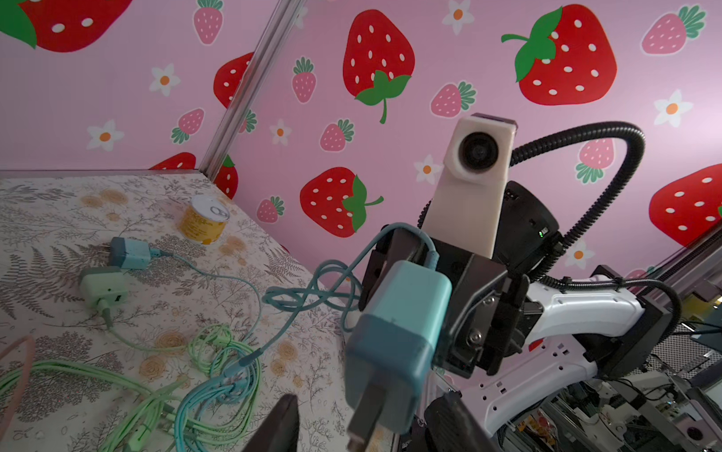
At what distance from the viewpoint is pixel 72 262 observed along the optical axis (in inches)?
16.56

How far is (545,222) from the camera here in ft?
0.770

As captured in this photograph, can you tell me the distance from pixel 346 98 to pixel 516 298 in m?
0.652

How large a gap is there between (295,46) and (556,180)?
67.4 cm

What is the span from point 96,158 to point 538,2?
2.957 feet

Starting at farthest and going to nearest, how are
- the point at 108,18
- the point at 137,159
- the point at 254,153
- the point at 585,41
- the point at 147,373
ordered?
the point at 254,153 → the point at 137,159 → the point at 585,41 → the point at 108,18 → the point at 147,373

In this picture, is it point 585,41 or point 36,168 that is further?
point 585,41

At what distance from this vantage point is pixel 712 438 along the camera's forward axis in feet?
1.867

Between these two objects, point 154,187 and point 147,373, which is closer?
point 147,373

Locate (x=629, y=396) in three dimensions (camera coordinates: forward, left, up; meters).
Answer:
(0.642, -0.613, -0.363)

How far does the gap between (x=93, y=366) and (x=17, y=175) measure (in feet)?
1.103

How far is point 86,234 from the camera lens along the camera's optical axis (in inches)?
18.30

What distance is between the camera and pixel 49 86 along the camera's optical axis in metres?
0.469

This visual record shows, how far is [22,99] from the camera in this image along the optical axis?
0.453 metres

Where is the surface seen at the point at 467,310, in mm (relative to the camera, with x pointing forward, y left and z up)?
(150, -55, -41)

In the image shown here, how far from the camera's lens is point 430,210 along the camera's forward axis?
7.55 inches

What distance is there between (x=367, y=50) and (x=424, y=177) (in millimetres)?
301

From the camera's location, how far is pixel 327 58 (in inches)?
28.71

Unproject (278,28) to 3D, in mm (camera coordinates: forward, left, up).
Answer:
(731, 195, 436)

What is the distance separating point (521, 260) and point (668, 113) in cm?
60.6

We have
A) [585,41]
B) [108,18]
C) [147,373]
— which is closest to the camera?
[147,373]

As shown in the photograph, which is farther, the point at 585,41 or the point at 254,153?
the point at 254,153

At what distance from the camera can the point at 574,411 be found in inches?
44.94
